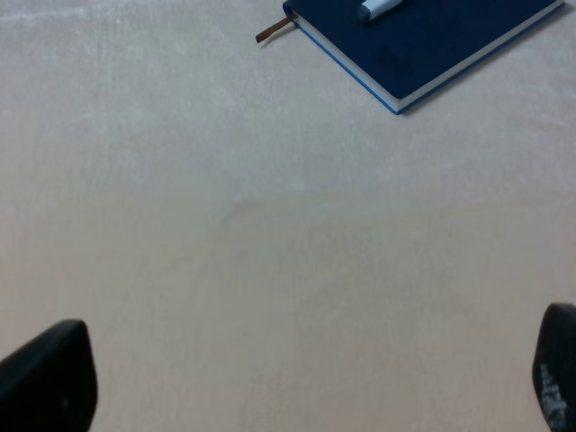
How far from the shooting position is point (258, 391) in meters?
0.33

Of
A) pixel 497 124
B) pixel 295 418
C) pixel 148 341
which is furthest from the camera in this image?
pixel 497 124

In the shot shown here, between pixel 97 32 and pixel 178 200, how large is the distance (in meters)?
0.19

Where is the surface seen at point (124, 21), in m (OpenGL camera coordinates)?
(-0.144, 0.170, -0.491)

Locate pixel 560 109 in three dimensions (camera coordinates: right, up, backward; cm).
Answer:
(21.6, 8.2, -43.7)

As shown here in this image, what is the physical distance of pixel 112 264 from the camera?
0.37 m

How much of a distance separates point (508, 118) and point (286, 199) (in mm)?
189

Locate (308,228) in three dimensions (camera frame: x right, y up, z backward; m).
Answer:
(0.015, -0.011, -0.384)

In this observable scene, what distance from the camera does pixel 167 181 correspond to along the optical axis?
1.325 ft

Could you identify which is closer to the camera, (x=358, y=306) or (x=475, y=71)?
(x=358, y=306)

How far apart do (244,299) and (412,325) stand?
109mm

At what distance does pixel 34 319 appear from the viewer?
1.152 feet

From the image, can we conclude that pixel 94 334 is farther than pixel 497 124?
No

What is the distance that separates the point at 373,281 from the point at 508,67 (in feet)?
0.76

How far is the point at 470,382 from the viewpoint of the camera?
33.0 cm

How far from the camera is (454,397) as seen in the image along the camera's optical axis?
0.33 m

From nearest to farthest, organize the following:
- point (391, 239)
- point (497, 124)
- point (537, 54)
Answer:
point (391, 239) → point (497, 124) → point (537, 54)

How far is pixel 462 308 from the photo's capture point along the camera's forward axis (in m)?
0.35

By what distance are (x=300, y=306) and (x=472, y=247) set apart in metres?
0.13

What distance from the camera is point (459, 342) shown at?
34.2 cm

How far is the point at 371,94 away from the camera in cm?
44.6

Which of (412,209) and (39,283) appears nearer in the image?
(39,283)

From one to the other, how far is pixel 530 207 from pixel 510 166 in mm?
36
